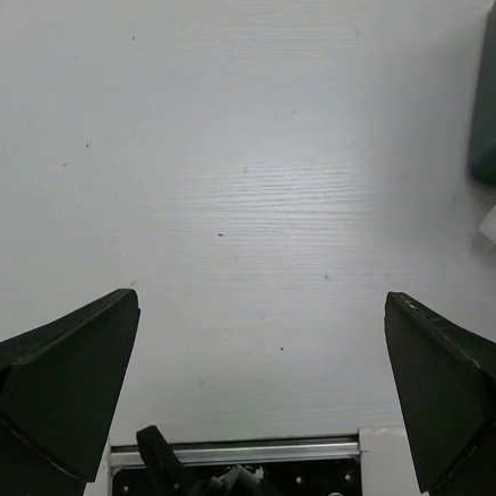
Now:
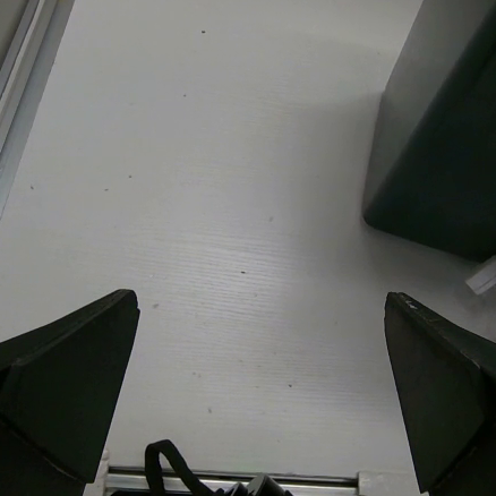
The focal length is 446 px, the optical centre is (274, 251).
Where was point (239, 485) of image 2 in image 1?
[213, 482]
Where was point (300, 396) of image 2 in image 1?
[294, 359]
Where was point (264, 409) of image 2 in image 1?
[257, 375]
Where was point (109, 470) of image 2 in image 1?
[113, 450]
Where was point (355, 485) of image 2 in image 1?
[356, 439]
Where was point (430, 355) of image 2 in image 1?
on the gripper
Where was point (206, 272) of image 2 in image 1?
[182, 239]
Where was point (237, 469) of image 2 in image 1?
[236, 437]
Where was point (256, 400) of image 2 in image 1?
[248, 367]
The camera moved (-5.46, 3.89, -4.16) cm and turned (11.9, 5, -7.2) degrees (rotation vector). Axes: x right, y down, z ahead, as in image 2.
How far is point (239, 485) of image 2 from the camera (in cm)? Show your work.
Same point in image 1: (213, 482)
Lens distortion: small
With the camera's turn undone = (213, 482) rotated by (-11.9, -5, 7.2) degrees = (121, 608)
Disparity in y = 608 - 485 = 123 px
Pixels from centre = 608 - 251 = 357 px
Depth = (focal length × move down - pixels from centre × move ahead) / disparity = (446 × 3.89 - 357 × (-4.16)) / 123 = (1734.94 - (-1485.12)) / 123 = 3220.06 / 123 = 26.2 cm
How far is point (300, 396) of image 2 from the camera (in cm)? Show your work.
Same point in image 1: (294, 359)
Lens distortion: small
With the camera's turn undone = (294, 359) rotated by (-11.9, -5, 7.2) degrees = (234, 463)
Disparity in y = 463 - 396 = 67 px
Pixels from centre = 463 - 251 = 212 px
Depth = (focal length × move down - pixels from centre × move ahead) / disparity = (446 × 3.89 - 212 × (-4.16)) / 67 = (1734.94 - (-881.92)) / 67 = 2616.86 / 67 = 39.1 cm
